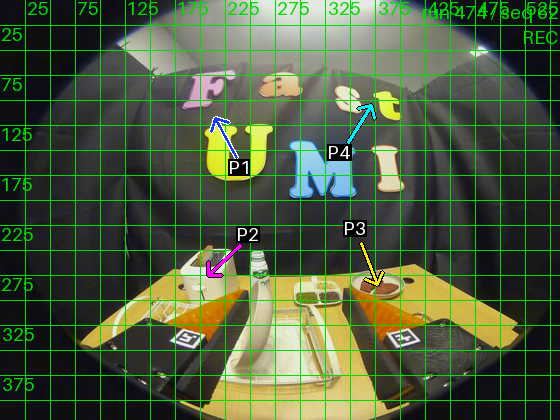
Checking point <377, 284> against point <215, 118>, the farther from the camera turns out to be point <215, 118>.
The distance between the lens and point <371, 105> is 0.83 m.
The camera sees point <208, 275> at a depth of 0.41 m.
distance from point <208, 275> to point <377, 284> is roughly 0.56 m
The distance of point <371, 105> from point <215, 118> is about 0.82 m.
